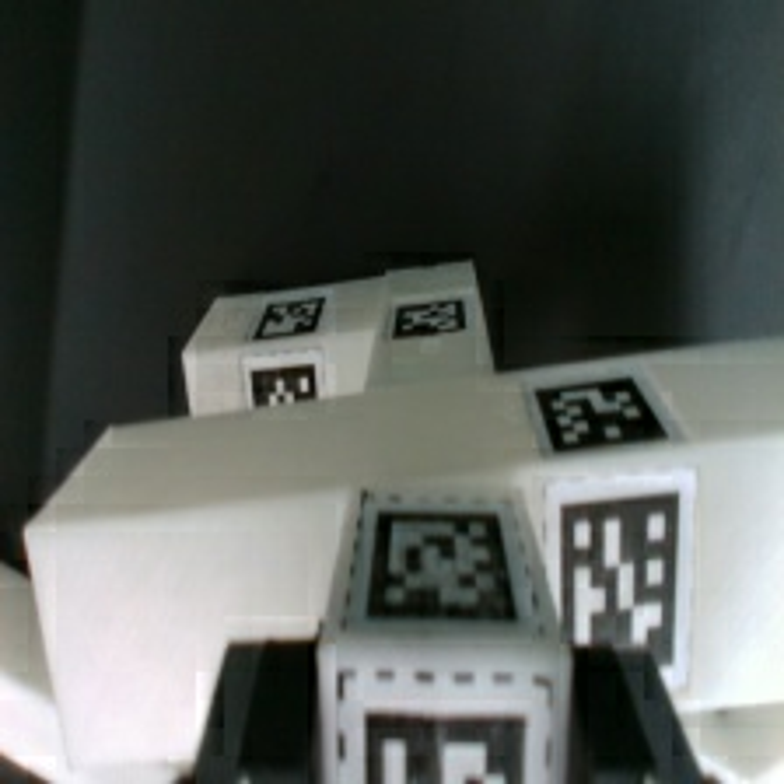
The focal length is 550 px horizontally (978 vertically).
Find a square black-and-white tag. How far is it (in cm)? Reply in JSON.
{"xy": [617, 411], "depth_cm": 10.6}
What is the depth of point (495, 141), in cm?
18.3
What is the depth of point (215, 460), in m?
0.113
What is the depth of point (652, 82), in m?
0.177
